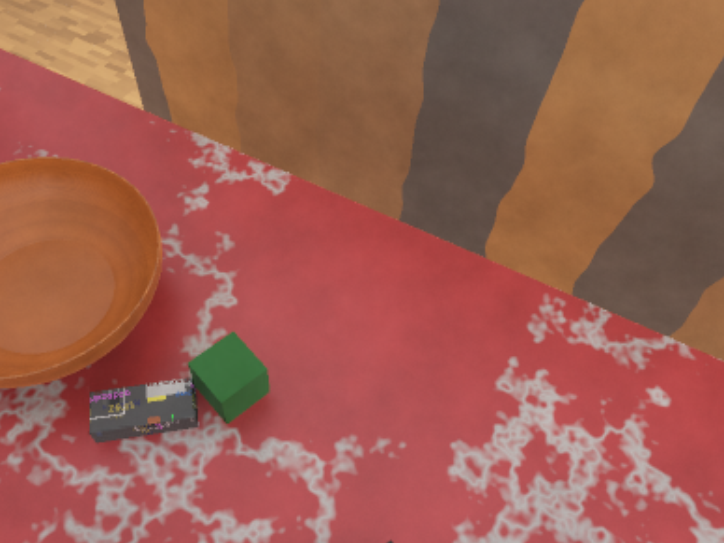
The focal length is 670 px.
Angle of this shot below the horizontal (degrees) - 56 degrees
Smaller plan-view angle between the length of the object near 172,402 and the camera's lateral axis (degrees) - 11 degrees
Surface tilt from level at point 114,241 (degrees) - 28 degrees
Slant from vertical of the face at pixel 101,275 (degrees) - 89 degrees
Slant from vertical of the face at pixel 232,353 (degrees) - 90 degrees
